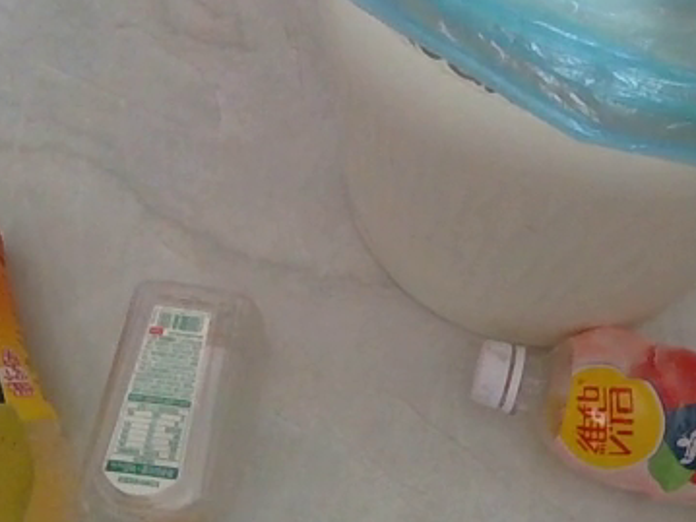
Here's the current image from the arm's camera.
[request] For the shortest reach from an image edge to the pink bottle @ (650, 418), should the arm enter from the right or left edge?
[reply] Right
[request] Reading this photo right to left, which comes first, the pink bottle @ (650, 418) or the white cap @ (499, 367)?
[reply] The pink bottle
